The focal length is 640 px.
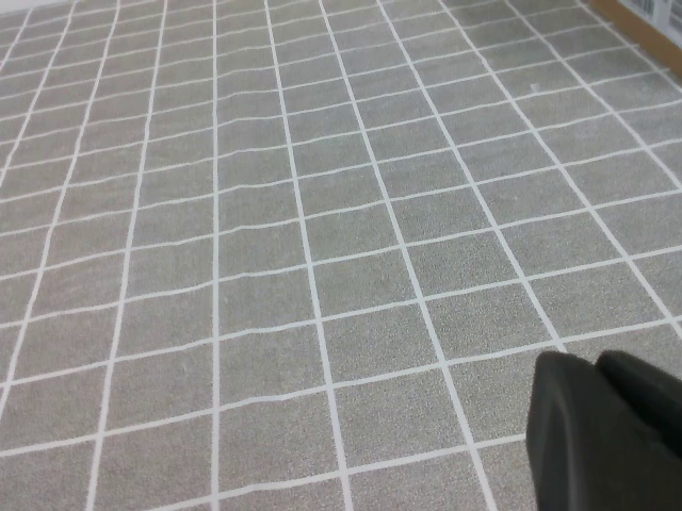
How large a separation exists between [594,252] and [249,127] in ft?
0.795

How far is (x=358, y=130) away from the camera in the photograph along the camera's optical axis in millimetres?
418

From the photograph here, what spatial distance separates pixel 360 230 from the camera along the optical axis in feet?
1.128

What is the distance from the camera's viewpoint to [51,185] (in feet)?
1.387

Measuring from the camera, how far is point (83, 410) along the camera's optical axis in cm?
28.2

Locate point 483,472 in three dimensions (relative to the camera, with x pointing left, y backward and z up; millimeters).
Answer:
(-53, -234, -75)

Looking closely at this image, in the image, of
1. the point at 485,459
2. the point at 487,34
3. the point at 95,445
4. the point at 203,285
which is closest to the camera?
the point at 485,459

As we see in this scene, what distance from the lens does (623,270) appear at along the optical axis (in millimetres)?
295

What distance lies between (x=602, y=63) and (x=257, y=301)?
0.949 ft

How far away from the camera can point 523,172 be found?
0.359 m

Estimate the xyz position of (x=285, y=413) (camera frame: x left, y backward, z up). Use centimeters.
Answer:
(2.1, -26.6, -6.2)

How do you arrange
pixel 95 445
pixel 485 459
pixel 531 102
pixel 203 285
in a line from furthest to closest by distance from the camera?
1. pixel 531 102
2. pixel 203 285
3. pixel 95 445
4. pixel 485 459

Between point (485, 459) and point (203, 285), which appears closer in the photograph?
point (485, 459)

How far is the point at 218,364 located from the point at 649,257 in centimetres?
20.3

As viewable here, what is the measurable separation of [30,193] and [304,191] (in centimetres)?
18.3

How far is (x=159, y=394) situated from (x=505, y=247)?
17.7 cm

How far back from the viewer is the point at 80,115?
490 mm

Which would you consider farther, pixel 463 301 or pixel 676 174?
pixel 676 174

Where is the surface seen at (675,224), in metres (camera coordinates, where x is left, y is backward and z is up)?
(-0.163, -0.312, 0.019)

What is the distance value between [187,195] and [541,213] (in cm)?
20.6

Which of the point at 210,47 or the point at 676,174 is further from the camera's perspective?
the point at 210,47

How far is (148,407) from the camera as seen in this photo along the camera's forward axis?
0.279 meters

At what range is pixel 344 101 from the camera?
447mm
